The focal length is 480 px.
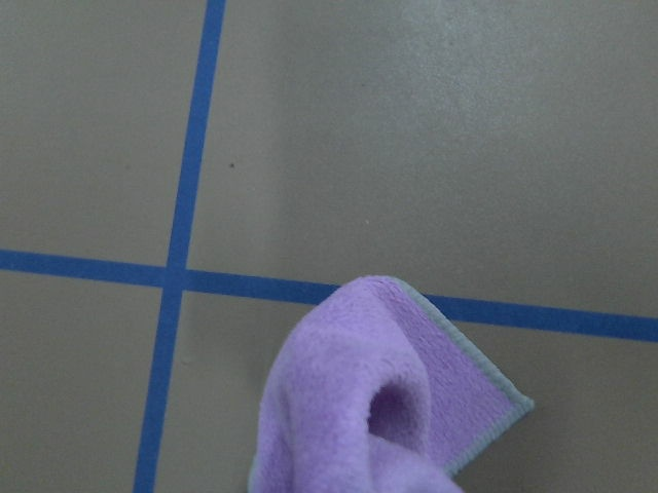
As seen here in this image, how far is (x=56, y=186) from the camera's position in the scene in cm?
23.8

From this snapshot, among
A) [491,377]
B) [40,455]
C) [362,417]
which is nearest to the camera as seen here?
[362,417]

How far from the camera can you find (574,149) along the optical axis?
0.211 meters

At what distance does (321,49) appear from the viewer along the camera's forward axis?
0.231 meters

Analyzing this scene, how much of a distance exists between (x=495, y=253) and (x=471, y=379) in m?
0.056

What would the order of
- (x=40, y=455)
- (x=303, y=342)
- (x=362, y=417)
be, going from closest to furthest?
(x=362, y=417), (x=303, y=342), (x=40, y=455)

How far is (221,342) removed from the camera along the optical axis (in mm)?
219

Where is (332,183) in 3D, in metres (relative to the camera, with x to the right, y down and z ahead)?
(0.001, -0.029, 0.222)

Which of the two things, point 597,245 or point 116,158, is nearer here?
point 597,245

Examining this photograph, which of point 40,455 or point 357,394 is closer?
point 357,394

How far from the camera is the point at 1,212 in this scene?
0.240 meters

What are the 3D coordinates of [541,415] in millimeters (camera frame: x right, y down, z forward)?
(89, 72, 200)

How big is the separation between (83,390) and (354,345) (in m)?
0.150

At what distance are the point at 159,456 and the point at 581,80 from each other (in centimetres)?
25.7

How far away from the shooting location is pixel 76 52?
246mm

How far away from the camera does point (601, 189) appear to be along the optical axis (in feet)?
0.681

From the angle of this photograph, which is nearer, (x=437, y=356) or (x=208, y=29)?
(x=437, y=356)

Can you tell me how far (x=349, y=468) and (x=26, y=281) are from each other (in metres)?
0.198

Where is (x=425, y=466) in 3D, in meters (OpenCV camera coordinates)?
(0.029, 0.069, 0.147)

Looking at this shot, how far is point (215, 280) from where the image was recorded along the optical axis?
0.732 feet

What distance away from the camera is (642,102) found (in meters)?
0.210

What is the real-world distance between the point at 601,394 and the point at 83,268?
0.241m

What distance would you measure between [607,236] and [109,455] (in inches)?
9.61
